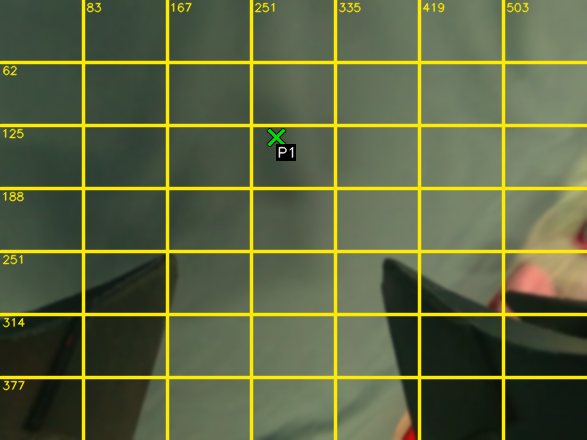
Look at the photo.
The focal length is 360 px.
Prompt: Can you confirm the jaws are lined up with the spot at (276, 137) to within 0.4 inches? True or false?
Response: false

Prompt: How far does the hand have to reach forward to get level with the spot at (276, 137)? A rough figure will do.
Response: about 2 inches

